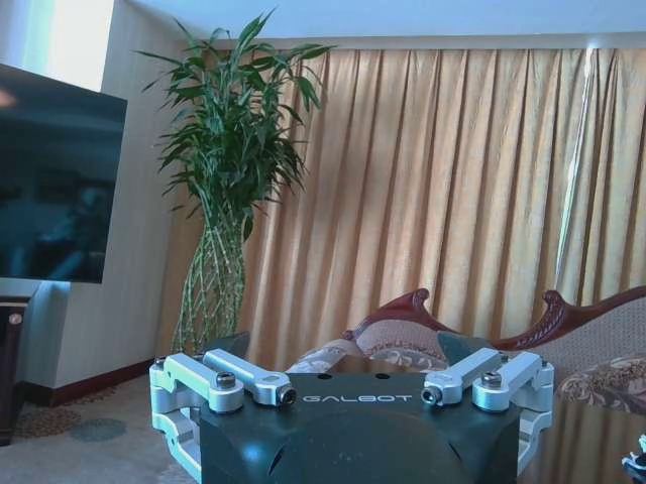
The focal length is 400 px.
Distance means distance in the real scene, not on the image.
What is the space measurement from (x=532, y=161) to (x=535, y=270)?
0.623m

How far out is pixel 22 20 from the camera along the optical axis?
2.297m

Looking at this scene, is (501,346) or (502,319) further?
(502,319)

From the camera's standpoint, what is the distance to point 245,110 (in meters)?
1.877

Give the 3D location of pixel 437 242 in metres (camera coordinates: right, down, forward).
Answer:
(0.674, -0.028, 2.370)

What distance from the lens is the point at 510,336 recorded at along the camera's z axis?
87.73 inches

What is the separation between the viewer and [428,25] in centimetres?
210.1

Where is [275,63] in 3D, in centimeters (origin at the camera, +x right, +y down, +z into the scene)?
(-26.4, -98.4, 211.0)

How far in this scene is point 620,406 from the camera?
1368mm

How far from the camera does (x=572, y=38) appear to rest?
212.6 centimetres

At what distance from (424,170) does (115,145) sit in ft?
5.635

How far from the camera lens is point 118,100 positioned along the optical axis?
197.9 centimetres

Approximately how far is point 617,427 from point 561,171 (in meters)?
1.987

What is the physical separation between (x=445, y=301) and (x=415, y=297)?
557 millimetres

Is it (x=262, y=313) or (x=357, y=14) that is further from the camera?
(x=262, y=313)

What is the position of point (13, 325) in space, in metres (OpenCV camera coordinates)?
(-1.323, 0.333, 1.676)

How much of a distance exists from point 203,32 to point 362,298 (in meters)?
1.937

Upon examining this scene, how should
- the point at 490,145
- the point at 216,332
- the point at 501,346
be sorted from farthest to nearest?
the point at 490,145 → the point at 216,332 → the point at 501,346

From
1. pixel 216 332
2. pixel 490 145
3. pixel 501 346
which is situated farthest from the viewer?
pixel 490 145

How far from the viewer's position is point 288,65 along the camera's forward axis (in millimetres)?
2073

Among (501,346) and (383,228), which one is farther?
(383,228)

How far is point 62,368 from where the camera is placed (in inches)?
83.73

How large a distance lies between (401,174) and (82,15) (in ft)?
6.626
